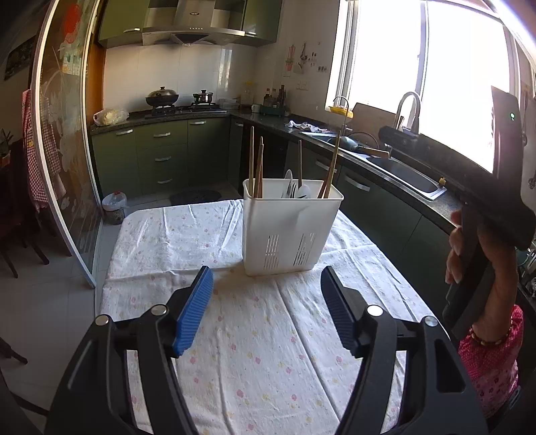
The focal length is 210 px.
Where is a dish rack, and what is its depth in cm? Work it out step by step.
Pixel: (285, 233)
Endpoints: (242, 226), (331, 228)
Size in pixels = √((331 - 242)² + (228 - 226)²) = 89 px
True size ≈ 13.8 cm
Depth = focal length · true size / size in pixels = 210 · 13.8 / 89 = 32.6 cm
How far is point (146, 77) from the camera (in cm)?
145.9
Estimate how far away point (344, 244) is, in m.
0.450
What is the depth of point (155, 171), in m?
1.631
